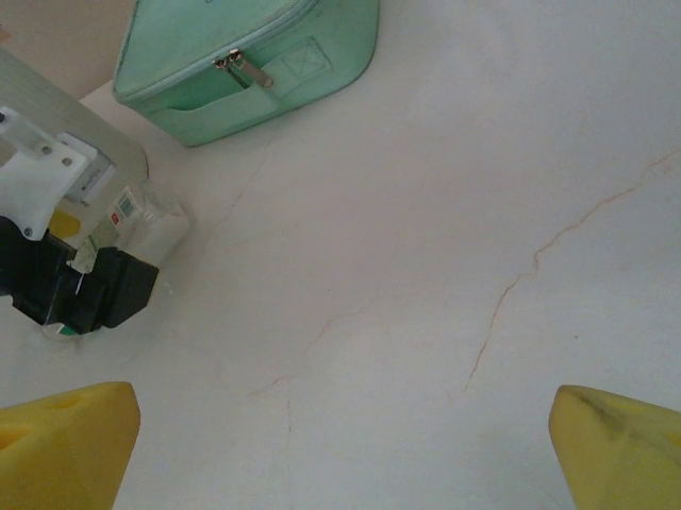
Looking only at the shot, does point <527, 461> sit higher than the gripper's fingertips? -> No.
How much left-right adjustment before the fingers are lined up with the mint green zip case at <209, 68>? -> Something like 11.0cm left.
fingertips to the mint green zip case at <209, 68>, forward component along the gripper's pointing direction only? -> Close to 30.3cm.
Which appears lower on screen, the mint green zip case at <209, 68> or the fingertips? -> The fingertips are lower in the frame.
